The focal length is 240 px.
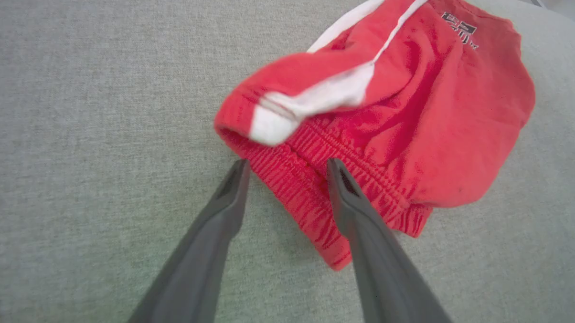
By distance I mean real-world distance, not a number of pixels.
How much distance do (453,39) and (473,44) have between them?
0.053 metres

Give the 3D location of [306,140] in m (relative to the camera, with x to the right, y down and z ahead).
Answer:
(0.010, -0.011, 0.122)

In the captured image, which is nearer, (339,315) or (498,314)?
(339,315)

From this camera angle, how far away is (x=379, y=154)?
0.419 feet

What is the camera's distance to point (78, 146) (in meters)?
0.109

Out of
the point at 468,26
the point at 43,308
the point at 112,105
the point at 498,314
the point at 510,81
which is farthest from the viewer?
the point at 468,26

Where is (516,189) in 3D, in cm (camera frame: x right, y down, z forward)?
(18.0, 2.2, 18.3)

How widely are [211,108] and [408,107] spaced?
4.67 inches

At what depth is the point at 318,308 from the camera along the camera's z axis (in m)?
0.119

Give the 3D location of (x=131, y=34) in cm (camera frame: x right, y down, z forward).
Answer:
(-9.7, -7.9, 13.5)

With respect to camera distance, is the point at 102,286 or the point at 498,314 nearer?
the point at 102,286

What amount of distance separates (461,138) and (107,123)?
0.203m

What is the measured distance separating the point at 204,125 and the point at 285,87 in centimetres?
5.3

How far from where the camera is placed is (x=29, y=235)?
0.311 ft

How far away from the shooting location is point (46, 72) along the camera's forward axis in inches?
4.52

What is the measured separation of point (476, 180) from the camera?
0.134m

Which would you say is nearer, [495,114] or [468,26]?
[495,114]

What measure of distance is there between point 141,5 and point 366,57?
15.2 cm

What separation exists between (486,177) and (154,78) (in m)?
0.203

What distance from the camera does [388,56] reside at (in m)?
0.154

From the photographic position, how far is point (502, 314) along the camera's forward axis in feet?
0.493

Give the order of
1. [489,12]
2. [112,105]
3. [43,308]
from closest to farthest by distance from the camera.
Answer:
[43,308] < [112,105] < [489,12]

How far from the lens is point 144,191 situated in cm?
11.1
